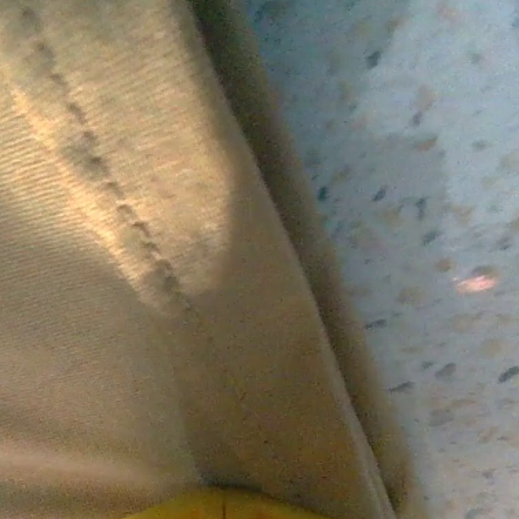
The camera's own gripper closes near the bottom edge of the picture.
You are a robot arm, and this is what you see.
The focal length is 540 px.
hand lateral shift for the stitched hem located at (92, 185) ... left: 1.7 cm
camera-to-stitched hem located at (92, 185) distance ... 6.8 cm
